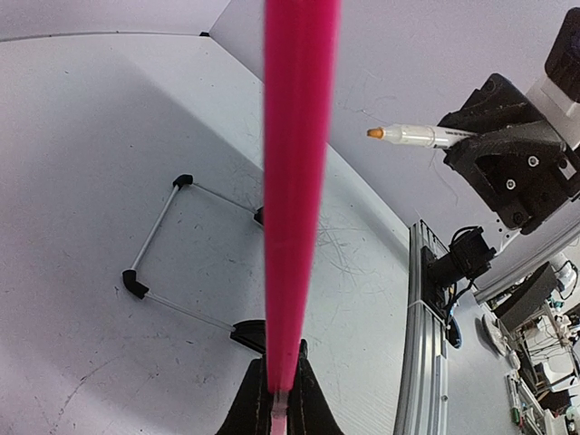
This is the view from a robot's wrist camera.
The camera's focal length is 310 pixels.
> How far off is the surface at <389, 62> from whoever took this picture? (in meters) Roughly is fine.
0.61 meters.
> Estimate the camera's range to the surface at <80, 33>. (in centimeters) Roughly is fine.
39 centimeters.
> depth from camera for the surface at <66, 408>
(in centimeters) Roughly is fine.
14 centimeters.
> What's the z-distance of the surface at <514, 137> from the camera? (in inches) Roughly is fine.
5 inches.
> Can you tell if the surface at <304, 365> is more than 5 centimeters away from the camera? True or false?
True.
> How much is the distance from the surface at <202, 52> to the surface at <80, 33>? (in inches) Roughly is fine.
11 inches.
